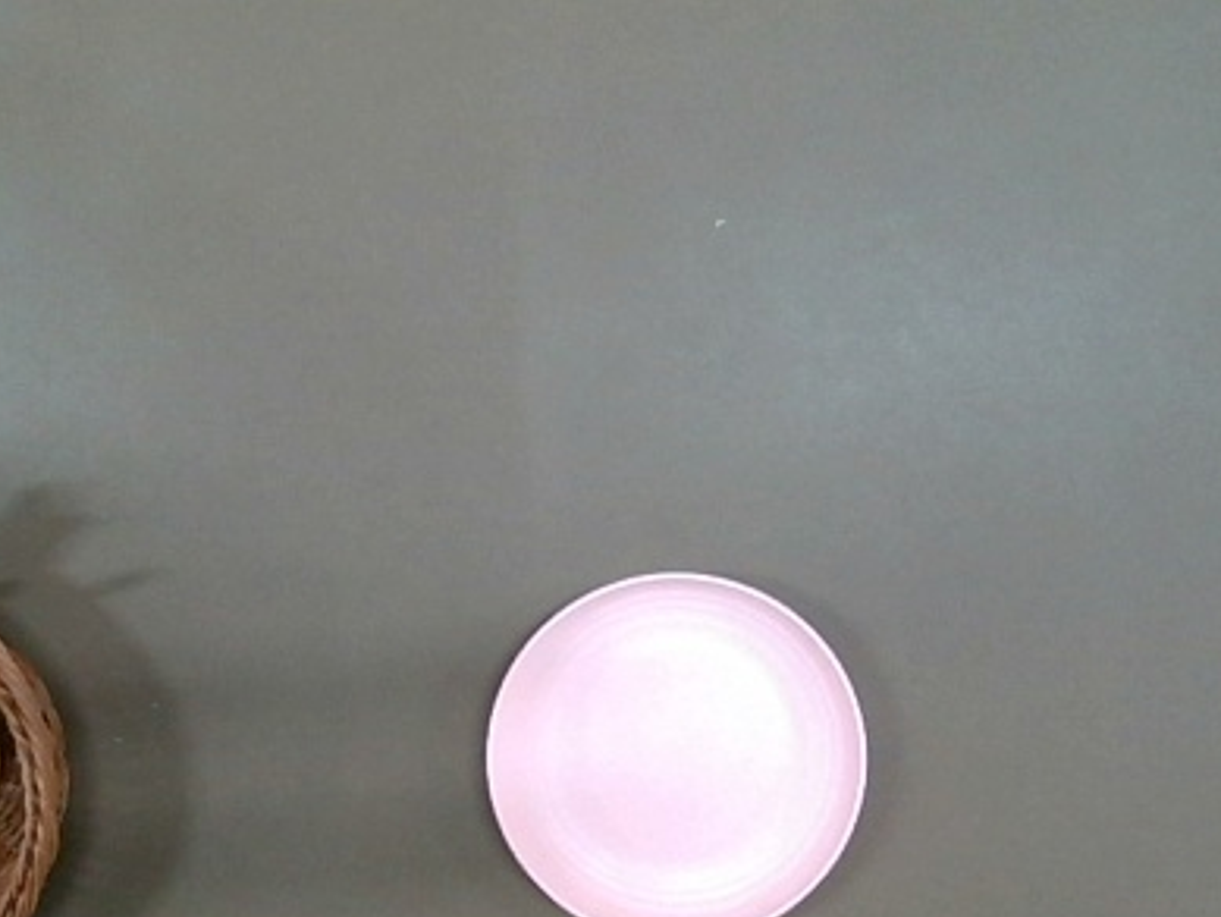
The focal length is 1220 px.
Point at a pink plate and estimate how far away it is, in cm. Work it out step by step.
Pixel: (673, 758)
Edges: (496, 820), (856, 699)
Size in pixels = √((856 - 496)² + (820 - 699)²) = 380 px
True size ≈ 19.9 cm
Distance from the camera = focal length × true size / size in pixels = 1220 × 19.9 / 380 = 63.9 cm
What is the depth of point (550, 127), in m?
0.620
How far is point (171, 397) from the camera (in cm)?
63.9
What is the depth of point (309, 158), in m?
0.625
